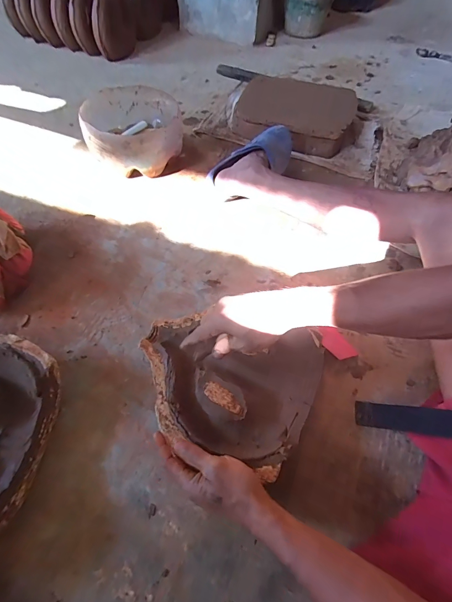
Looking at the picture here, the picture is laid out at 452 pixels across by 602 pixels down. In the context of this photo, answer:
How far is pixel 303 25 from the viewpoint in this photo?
4.210ft

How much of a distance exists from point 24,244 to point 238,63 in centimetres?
105.3

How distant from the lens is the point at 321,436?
0.478m

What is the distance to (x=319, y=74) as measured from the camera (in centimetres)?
111.9

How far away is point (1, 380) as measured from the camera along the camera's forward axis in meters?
0.451

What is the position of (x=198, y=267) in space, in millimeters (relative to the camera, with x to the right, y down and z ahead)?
(-57, -71, 637)

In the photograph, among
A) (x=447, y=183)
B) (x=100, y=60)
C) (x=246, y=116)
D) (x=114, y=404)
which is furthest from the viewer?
(x=100, y=60)

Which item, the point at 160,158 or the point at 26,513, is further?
the point at 160,158

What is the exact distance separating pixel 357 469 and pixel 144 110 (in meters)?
0.945

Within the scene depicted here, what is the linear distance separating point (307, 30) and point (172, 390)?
5.239 feet

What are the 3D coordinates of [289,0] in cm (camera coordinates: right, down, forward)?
(26.0, -123.7, 125.9)

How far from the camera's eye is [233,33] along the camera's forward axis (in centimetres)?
125.7

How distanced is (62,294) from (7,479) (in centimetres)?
31.9

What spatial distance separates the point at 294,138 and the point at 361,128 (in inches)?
9.80

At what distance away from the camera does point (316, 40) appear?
4.247 feet

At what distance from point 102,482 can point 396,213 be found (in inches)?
24.35

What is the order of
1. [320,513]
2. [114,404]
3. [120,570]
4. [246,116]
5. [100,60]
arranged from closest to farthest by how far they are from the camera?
[120,570] < [320,513] < [114,404] < [246,116] < [100,60]

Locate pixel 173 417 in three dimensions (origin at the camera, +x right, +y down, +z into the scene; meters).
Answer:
(-0.073, 0.163, 0.427)

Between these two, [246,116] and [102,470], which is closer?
[102,470]

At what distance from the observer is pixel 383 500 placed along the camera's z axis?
43.0 cm

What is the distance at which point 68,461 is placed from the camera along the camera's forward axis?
437mm

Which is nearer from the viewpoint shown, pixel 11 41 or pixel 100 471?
pixel 100 471

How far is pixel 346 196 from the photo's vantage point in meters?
0.551
